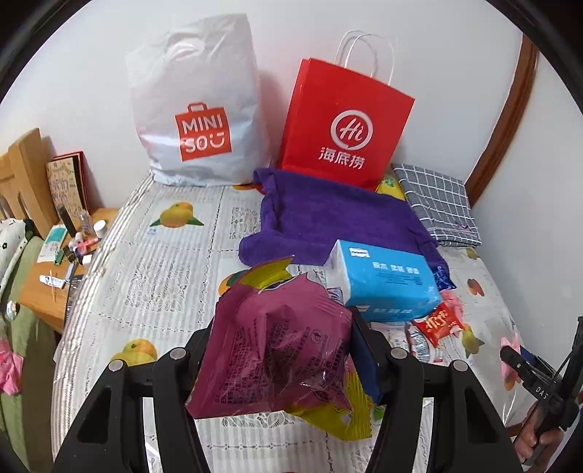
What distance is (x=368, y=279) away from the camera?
9.59 inches

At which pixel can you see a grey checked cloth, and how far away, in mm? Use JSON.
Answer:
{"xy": [441, 203], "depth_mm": 523}

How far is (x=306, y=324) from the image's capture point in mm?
89

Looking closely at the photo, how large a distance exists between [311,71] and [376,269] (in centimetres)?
33.3

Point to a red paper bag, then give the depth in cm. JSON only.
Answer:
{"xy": [346, 123], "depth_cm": 36.0}

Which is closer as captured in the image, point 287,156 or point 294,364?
point 294,364

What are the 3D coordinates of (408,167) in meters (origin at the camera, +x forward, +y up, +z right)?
(0.515, 0.233, 0.327)

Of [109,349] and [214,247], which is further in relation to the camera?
[214,247]

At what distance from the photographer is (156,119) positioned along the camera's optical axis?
0.927 feet

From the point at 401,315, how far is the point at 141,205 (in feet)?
1.455

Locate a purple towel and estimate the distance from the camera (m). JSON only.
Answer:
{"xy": [327, 222], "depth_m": 0.396}

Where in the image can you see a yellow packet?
(343,418)

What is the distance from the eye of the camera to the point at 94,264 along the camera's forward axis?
0.744ft

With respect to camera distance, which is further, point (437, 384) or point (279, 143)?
point (279, 143)

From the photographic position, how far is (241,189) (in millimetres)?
412

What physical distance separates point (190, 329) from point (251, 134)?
0.311 metres

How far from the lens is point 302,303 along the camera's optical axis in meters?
0.097

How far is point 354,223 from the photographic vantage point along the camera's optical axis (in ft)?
1.363

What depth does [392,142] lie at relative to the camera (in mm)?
389

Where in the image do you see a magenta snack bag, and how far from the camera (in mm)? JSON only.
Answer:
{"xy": [277, 345], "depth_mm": 81}

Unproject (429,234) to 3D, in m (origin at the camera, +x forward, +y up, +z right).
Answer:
(0.406, 0.039, 0.300)

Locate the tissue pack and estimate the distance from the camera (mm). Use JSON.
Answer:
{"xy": [386, 279], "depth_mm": 248}

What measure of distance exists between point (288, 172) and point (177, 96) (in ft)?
0.851
